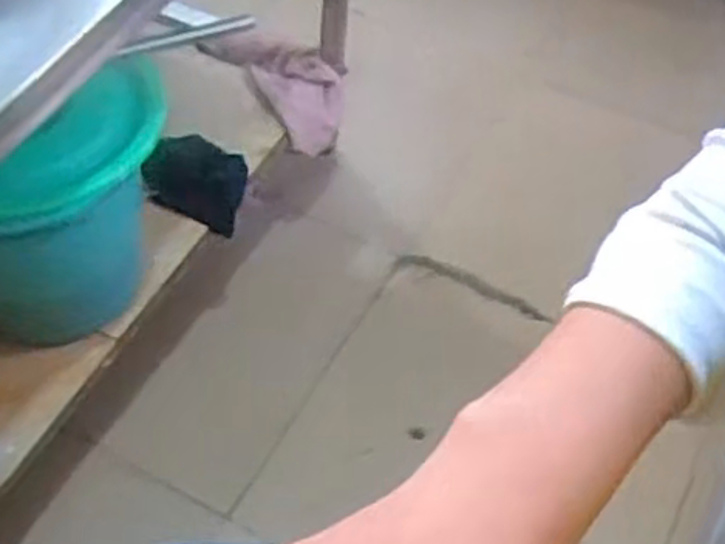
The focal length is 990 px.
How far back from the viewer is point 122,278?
1.46m

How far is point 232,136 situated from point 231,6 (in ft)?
2.45

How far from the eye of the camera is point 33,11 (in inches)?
41.95

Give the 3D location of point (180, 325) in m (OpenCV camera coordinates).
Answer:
(-0.292, 0.085, 1.569)

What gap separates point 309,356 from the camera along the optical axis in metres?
1.69

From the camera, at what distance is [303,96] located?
183.3 cm

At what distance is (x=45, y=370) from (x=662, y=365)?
1179 mm

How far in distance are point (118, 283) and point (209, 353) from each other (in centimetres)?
21.5

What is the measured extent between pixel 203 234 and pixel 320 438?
0.38 meters

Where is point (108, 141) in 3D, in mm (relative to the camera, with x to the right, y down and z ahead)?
(-329, -169, 1268)

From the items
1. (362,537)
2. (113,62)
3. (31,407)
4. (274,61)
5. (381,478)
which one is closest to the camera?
(362,537)

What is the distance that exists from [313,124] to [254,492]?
2.253 ft

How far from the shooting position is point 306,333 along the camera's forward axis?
1698 mm

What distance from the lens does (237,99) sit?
1677 mm

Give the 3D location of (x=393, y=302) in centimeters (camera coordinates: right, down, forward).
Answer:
(5.3, 5.4, 176.5)

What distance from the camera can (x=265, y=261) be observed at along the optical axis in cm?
170.7

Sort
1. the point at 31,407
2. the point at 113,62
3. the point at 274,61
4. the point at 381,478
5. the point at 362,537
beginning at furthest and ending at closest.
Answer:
the point at 274,61, the point at 381,478, the point at 31,407, the point at 113,62, the point at 362,537

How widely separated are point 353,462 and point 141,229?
498 millimetres

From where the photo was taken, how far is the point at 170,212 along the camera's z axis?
5.112ft

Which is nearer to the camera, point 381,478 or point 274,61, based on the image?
point 381,478

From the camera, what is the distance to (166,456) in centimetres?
149.4

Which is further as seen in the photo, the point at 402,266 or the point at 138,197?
the point at 402,266
